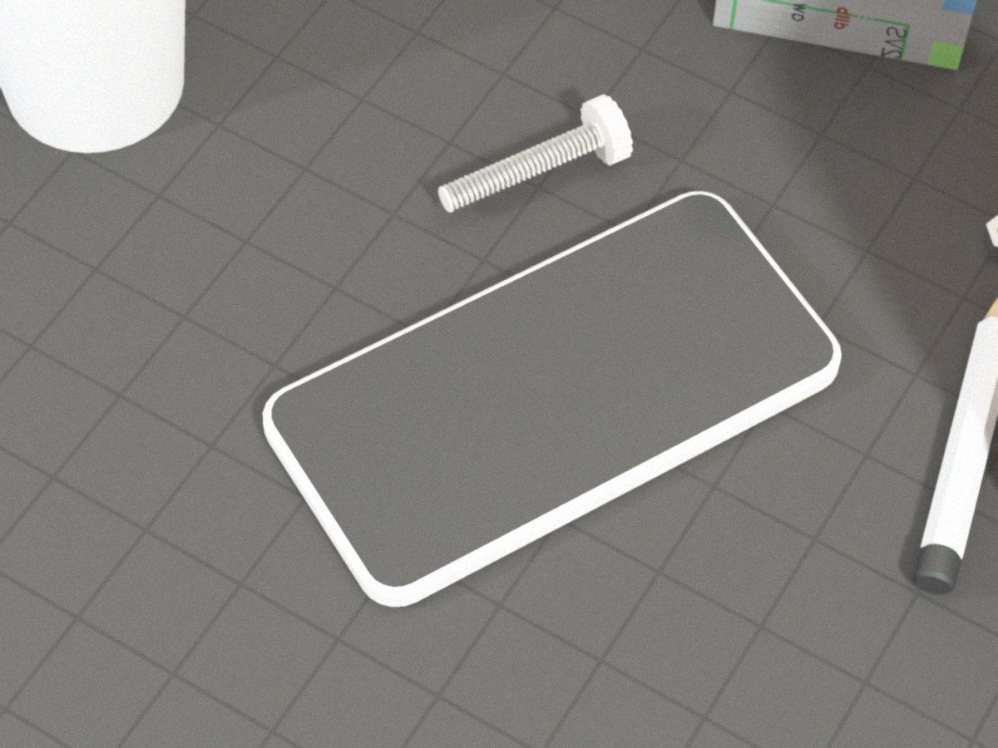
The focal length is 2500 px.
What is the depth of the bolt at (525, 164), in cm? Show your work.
Actual size ≈ 5.7 cm
Opposite edges: (441, 200), (626, 121)
Size in the image = √((626 - 441)² + (200 - 121)²) = 201 px
Depth = focal length × actual size / size in the image = 2500 × 5.7 / 201 = 70.9 cm
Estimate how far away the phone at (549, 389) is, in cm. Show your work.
Actual size ≈ 14.7 cm
Opposite edges: (314, 513), (780, 269)
Size in the image = √((780 - 314)² + (513 - 269)²) = 526 px
Depth = focal length × actual size / size in the image = 2500 × 14.7 / 526 = 69.9 cm
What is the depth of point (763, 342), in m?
0.674
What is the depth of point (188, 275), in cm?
69.3
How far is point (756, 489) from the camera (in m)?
0.659
